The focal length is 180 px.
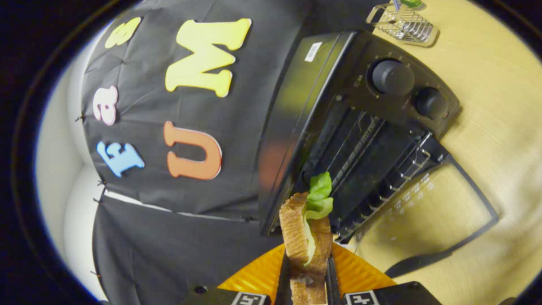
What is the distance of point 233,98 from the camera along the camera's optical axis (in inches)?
25.04

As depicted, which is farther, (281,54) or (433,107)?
(281,54)

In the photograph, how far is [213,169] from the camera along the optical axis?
82.0 centimetres

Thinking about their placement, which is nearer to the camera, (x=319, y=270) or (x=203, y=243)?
(x=319, y=270)

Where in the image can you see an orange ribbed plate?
(249,274)

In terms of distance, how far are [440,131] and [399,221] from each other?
7.32 inches

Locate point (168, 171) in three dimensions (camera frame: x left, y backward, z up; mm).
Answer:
(544, -841, -91)

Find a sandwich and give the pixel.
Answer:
[306,237]

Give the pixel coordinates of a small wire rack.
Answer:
(405, 22)

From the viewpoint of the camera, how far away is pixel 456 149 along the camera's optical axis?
0.149m

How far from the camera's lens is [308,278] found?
90 mm

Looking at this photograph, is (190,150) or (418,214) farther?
(190,150)

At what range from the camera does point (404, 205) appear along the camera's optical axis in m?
0.229

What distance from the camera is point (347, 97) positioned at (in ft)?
0.507

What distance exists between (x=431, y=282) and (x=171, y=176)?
1.068 m

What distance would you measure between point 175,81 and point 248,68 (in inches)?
11.97

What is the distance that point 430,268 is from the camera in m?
0.124

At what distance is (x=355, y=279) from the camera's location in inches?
2.52

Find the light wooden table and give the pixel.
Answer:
(507, 107)

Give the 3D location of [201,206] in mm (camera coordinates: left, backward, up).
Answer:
(418, -966, -338)

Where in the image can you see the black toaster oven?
(348, 107)

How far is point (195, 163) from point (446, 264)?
0.922 meters
